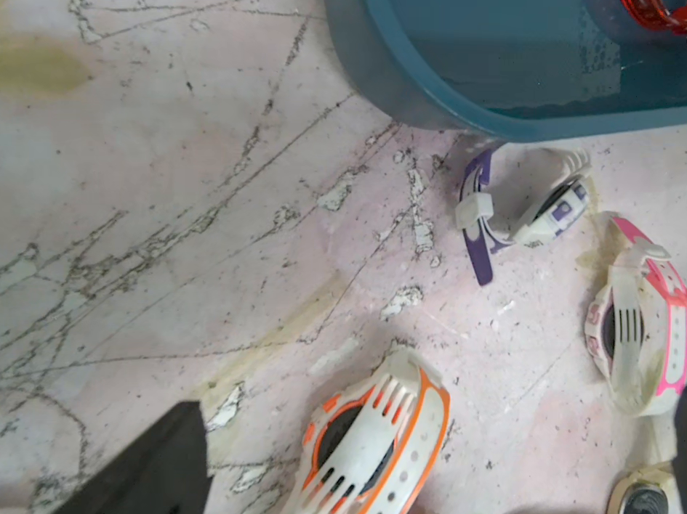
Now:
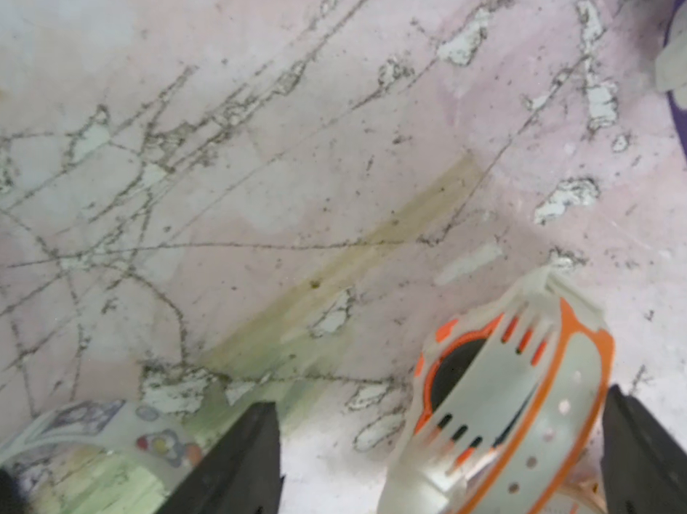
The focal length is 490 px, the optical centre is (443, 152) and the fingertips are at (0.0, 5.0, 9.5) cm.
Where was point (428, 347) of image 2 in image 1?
[317, 417]
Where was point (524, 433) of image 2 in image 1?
[389, 473]
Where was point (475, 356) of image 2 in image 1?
[353, 420]
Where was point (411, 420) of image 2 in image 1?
[301, 479]
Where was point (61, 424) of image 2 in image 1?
out of view
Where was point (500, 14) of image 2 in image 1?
[360, 177]
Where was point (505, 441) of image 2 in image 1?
[373, 483]
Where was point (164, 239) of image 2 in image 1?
[77, 358]
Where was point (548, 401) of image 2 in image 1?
[408, 445]
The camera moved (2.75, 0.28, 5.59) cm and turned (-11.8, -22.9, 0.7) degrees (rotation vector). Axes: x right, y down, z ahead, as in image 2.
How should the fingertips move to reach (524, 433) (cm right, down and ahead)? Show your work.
Same point in image 1: (389, 473)
Lens distortion: small, but non-square pixels can throw off triangulation
Depth by eye: about 9.0 cm
Right of the camera: about 1.5 cm
Down from the camera: about 4.8 cm
Offset = (right, down, depth) - fingertips = (1.5, 4.8, 9.0) - (0.0, 5.0, 9.5) = (1.5, -0.2, -0.5) cm
Between the fingers? yes
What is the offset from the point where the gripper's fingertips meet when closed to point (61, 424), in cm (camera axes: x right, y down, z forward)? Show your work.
Same point in image 1: out of view, so can't triangulate
Depth by eye: about 10.6 cm
Right of the camera: about -8.3 cm
Down from the camera: about 5.5 cm
Offset = (right, down, depth) - fingertips = (-8.3, 5.5, 10.6) - (0.0, 5.0, 9.5) = (-8.3, 0.5, 1.1) cm
Between the fingers? no
